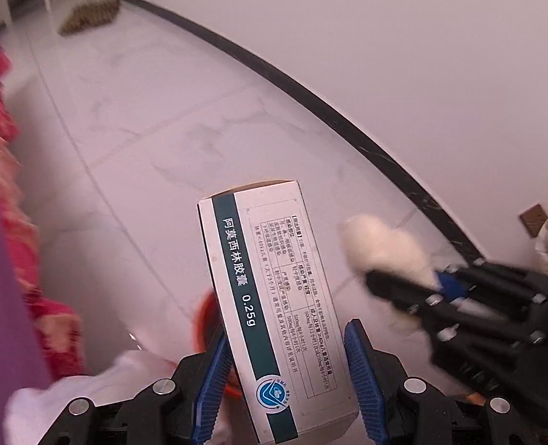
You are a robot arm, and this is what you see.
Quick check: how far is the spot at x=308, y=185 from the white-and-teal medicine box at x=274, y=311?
83.0 cm
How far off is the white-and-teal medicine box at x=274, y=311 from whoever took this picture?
10.4 cm
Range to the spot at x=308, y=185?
91.4 cm
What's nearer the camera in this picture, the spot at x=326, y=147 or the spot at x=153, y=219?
The spot at x=153, y=219
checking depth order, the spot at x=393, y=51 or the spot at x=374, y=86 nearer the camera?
The spot at x=393, y=51
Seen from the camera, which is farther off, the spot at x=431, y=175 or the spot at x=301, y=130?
The spot at x=301, y=130
